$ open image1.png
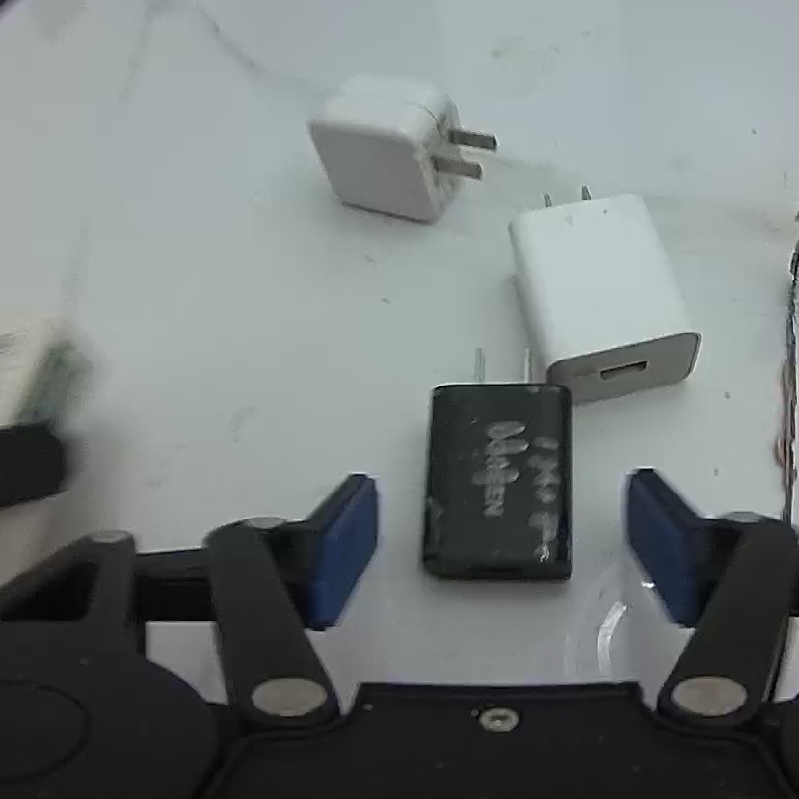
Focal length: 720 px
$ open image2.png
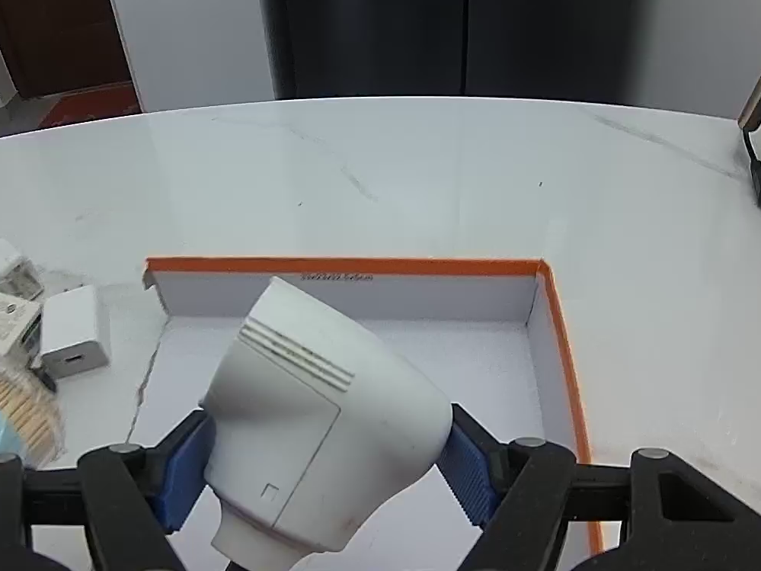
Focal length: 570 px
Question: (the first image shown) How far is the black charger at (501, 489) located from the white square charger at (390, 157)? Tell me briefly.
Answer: Around 10.9 cm.

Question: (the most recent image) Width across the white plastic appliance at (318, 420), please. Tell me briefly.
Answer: Around 4.6 cm, I'd say.

